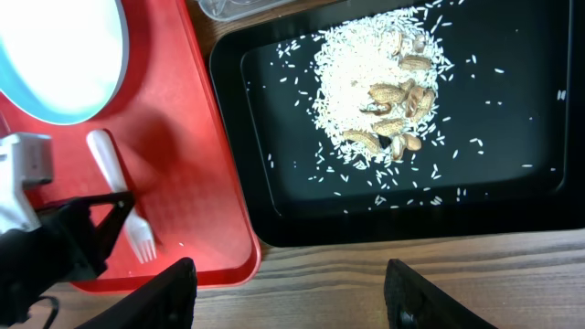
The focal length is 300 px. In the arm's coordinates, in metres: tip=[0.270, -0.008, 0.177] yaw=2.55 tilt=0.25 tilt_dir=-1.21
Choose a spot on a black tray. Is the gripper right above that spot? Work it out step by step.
Black tray: pixel (521, 199)
Spot straight below the gripper: (331, 146)
Offset right in the picture ≈ 0.159 m
Offset up in the picture ≈ -0.035 m
Picture right, in the arm's axes = (cos(yaw), sin(yaw)) = (cos(2.55), sin(2.55)) = (-0.830, 0.558)
Picture up, in the arm's axes = (-sin(yaw), cos(yaw)) = (-0.558, -0.830)
Move = offset right × picture right + offset up × picture up = 0.159 × (-0.830, 0.558) + (-0.035) × (-0.558, -0.830) = (-0.112, 0.118) m
Target = tip + move = (0.270, -0.008) + (-0.112, 0.118) = (0.158, 0.110) m
Length of the move = √((-0.112)² + 0.118²) = 0.163 m
Lined up (within 0.02 m)? 0.163 ≥ 0.02, so no
